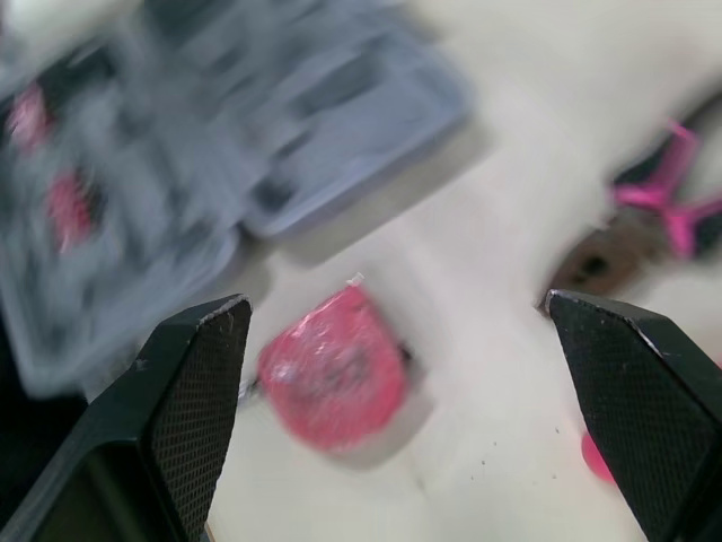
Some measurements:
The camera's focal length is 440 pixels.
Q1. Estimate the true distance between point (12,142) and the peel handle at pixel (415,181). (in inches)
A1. I can't find the peel handle in this picture.

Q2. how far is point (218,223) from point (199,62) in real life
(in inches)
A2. 4.7 inches.

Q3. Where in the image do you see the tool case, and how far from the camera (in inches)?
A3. (227,125), 9.4 inches

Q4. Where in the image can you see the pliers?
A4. (660,208)

